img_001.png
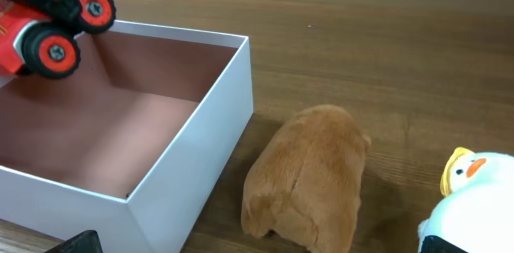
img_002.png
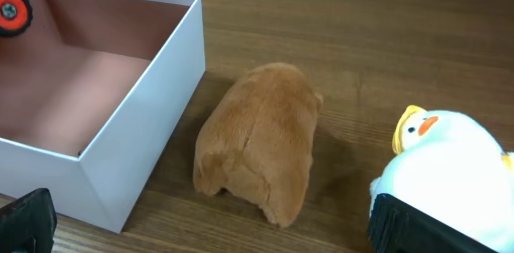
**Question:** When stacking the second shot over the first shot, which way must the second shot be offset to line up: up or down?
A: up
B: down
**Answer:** B

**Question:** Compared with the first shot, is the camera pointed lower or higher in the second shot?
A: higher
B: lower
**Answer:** B

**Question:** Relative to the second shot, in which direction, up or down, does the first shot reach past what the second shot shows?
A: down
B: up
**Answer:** B

